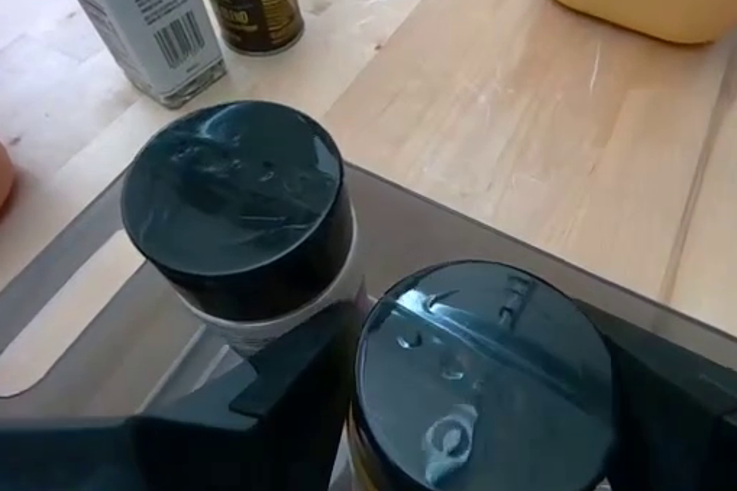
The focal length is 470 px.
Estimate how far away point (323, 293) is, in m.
0.10
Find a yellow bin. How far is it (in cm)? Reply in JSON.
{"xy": [684, 9], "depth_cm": 26.4}
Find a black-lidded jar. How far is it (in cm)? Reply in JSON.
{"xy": [481, 423], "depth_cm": 7.4}
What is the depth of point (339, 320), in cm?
9.2
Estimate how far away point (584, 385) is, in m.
0.08
